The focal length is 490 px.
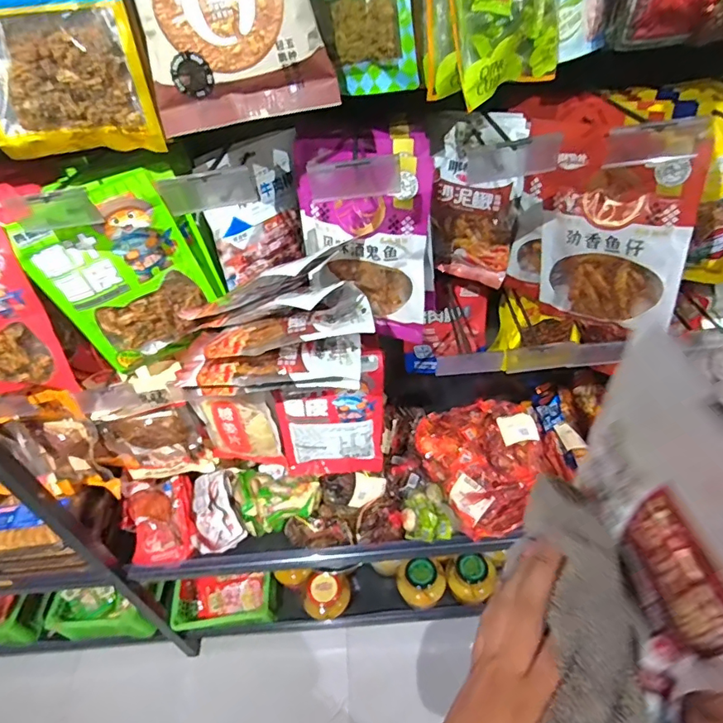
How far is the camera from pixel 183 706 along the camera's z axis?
1.443m

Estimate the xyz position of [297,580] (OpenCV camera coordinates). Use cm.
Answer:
(-18.5, 63.1, 141.1)

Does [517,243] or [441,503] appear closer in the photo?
[517,243]

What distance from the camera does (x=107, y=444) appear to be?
953 mm

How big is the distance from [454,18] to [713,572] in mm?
535

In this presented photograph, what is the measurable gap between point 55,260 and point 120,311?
10.3cm

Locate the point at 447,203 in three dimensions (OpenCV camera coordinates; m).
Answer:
(0.138, -0.254, 0.783)

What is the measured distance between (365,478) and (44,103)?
33.81 inches

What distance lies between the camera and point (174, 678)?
4.884 feet

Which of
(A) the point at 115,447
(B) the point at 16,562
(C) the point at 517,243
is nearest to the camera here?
(C) the point at 517,243

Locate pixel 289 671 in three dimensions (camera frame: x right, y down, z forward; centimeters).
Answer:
(-20.8, 90.1, 142.4)

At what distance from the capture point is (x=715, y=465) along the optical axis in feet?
0.676

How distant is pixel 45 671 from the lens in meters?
1.540

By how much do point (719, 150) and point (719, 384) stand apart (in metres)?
0.389

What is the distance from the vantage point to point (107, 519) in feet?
3.757

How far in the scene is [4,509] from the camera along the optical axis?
1.067 meters

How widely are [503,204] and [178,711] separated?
5.336ft

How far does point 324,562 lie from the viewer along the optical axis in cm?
112.8

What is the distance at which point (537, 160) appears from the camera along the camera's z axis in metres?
0.555

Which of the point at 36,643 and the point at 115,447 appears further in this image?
the point at 36,643

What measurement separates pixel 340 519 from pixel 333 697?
0.664 m

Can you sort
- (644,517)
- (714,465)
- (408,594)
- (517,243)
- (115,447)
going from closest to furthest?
(714,465)
(644,517)
(517,243)
(115,447)
(408,594)
